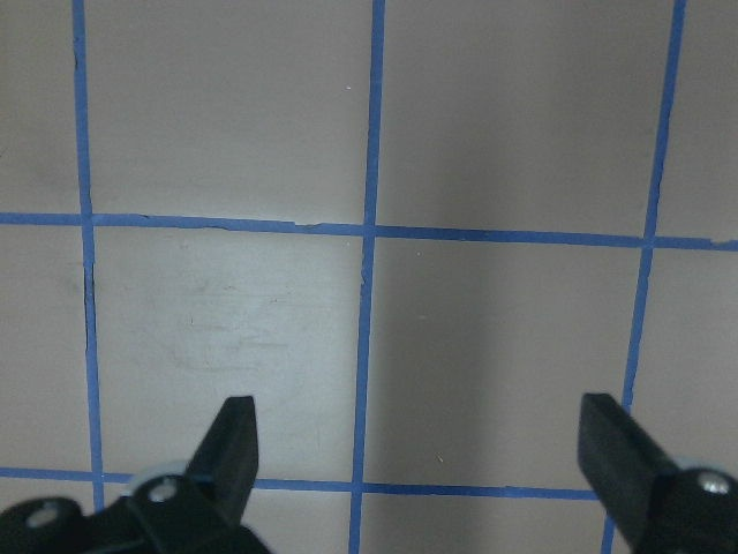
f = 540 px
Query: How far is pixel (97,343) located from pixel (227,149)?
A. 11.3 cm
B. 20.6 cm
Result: B.
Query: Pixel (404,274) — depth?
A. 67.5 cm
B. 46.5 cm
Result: B.
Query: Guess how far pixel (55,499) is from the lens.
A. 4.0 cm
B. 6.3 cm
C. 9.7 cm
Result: C.
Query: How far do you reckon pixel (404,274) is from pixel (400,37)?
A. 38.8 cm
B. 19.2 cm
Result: B.
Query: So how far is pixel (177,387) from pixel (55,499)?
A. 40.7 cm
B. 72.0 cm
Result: A.
